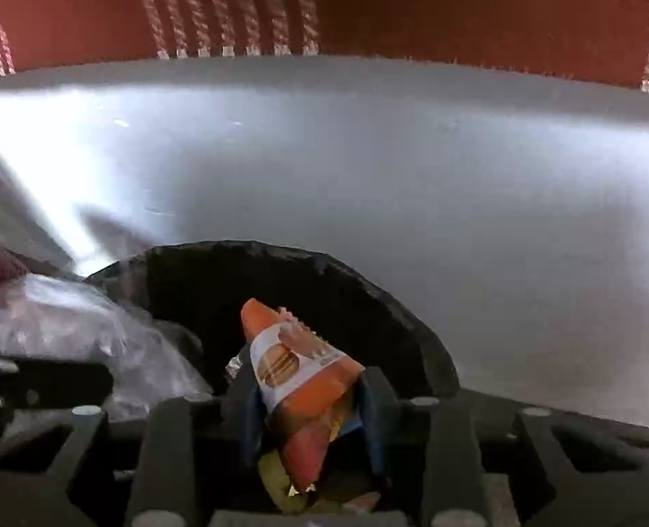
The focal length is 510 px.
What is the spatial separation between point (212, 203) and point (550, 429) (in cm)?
38.0

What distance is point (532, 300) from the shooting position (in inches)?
14.29

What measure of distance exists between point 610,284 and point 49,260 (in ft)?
2.69

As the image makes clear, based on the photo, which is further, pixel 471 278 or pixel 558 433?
pixel 471 278

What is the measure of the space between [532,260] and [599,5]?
225 millimetres

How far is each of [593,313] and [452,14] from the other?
0.912 ft

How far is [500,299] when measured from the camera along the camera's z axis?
1.241ft

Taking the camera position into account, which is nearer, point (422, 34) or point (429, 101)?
point (422, 34)

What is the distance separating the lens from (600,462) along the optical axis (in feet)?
0.23

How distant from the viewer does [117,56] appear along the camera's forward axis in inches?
8.92

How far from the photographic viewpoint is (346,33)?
0.560 ft

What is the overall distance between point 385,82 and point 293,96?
0.06 m

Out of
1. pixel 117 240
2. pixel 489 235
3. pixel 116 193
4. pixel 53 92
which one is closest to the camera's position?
pixel 489 235

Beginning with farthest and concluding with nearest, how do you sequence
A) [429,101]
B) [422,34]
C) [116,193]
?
[116,193], [429,101], [422,34]

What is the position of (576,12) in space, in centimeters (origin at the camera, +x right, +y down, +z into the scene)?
(7.5, -7.4, 12.6)

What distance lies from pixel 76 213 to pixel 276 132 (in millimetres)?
364

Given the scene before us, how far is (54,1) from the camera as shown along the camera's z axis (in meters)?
0.20

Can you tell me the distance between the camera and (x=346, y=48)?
17.6 centimetres

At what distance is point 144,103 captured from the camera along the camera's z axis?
13.47 inches

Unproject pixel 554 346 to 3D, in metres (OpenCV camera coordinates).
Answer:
(0.194, 0.070, 0.401)

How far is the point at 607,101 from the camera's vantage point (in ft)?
0.68

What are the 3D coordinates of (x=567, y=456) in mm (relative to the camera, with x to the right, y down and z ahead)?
(38, 30, 70)

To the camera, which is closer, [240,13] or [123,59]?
[240,13]
